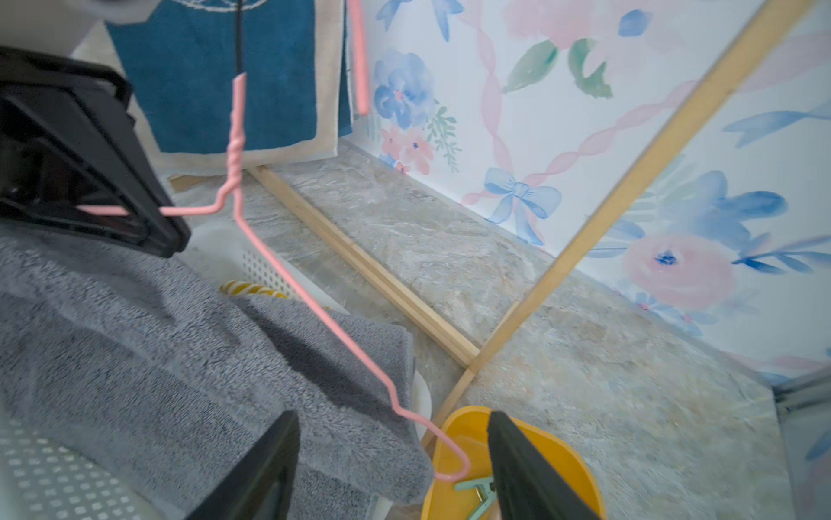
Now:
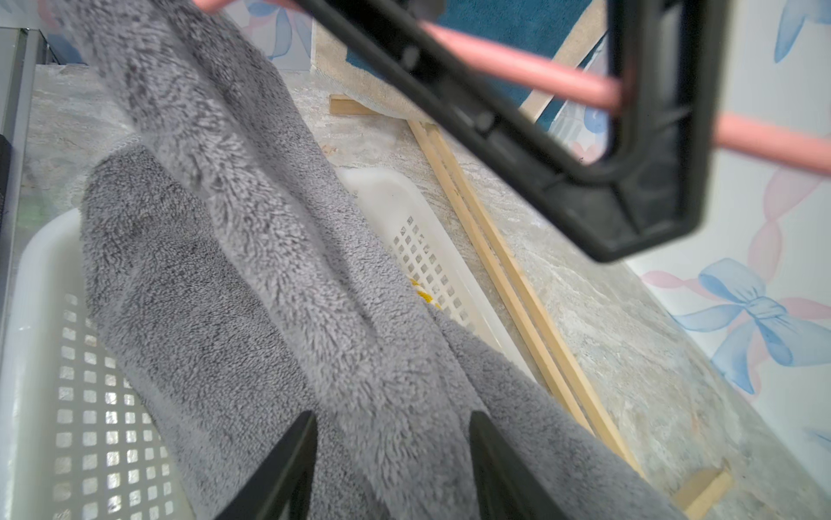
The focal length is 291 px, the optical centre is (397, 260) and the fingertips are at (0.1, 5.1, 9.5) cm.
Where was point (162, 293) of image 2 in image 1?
[59, 373]
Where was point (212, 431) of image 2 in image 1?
[119, 425]
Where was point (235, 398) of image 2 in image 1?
[127, 400]
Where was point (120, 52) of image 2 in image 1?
out of view
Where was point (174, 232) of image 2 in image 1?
[53, 334]
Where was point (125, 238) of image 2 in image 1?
[16, 354]
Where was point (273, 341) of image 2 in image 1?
[147, 363]
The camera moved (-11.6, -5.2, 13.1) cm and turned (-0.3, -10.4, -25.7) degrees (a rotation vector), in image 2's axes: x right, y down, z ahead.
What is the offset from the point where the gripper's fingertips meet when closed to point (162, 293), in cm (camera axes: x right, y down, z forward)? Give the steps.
Match in image 1: (59, 373)
Lens distortion: small, but non-square pixels can throw off triangulation
Estimated depth ≈ 16.4 cm
Right of the camera = (x − centre x) × depth / focal length = (162 − 397) × 16.4 / 291 = -13.2 cm
Down from the camera = (y − centre y) × depth / focal length = (293 − 260) × 16.4 / 291 = 1.9 cm
Offset = (right, down, depth) − fingertips = (-13.2, 1.9, 16.4) − (0.1, 5.1, 9.5) = (-13.3, -3.2, 6.9) cm
Is that point where the fingertips would close? no
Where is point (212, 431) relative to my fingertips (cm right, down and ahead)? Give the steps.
Match in image 1: (119, 425)
Lens distortion: small
Corrected for the turn = (119, 425) rotated by (0.3, 10.4, 25.7) degrees = (171, 293)
Disparity in y = 293 − 431 = -138 px
Pixels from centre = 293 − 260 = 33 px
Depth = (focal length × move down − pixels from centre × move ahead) / disparity = (291 × (-5.2) − 33 × 13.1) / (-138) = (-1513.2 − 432.3) / (-138) = -1945.5 / (-138) = 14.1 cm
Right of the camera ≈ -9.0 cm
Down from the camera ≈ 7.8 cm
Offset = (right, down, depth) − fingertips = (-9.0, 7.8, 14.1) − (0.1, 5.1, 9.5) = (-9.1, 2.7, 4.6) cm
Is that point where the fingertips would close? no
